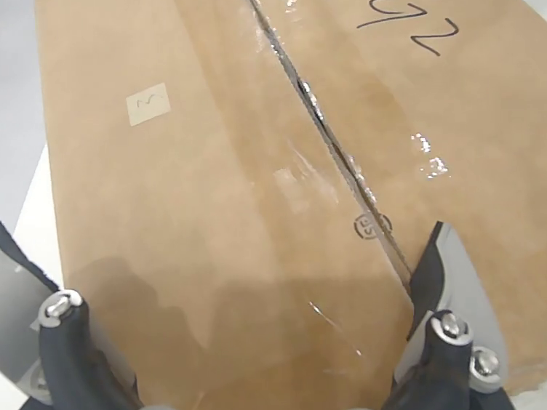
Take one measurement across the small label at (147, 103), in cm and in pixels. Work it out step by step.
Physical size ≈ 2.1 cm
Edge pixels: (127, 112), (167, 96)
Apparent size = √((167 - 127)² + (112 - 96)²) = 43 px
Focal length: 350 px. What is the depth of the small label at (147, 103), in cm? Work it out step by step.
Distance from the camera = focal length · physical size / apparent size = 350 · 2.1 / 43 = 17.1 cm
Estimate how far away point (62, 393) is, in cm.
6.6
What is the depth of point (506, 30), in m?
0.15
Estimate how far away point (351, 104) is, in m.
0.15
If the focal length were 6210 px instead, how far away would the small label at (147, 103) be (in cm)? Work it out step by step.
Distance from the camera = focal length · physical size / apparent size = 6210 · 2.1 / 43 = 303.3 cm
